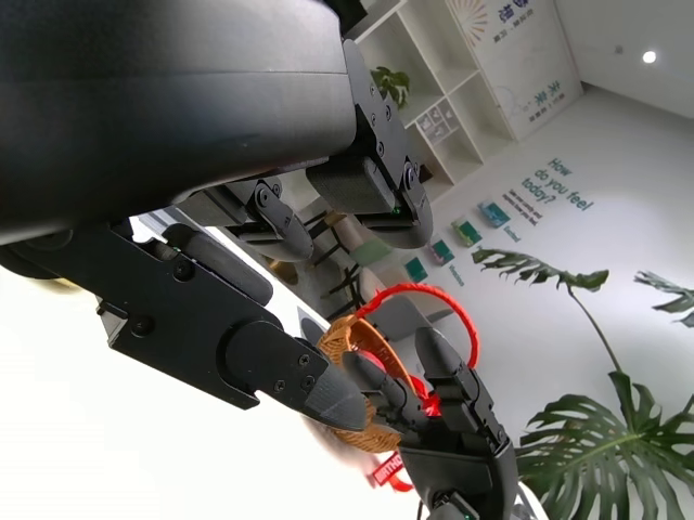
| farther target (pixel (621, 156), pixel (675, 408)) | pixel (621, 156) |
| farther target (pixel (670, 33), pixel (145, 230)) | pixel (670, 33) |
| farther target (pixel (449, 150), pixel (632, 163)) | pixel (449, 150) |
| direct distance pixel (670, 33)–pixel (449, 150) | 1.86 m |
